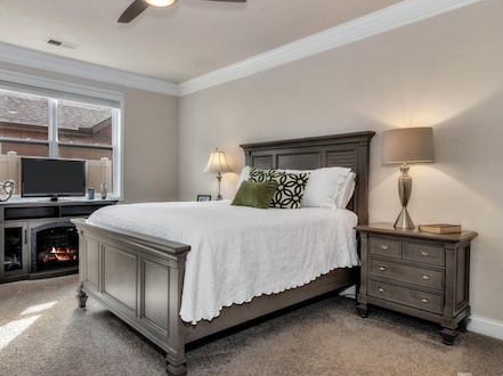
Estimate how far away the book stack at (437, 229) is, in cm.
252.5
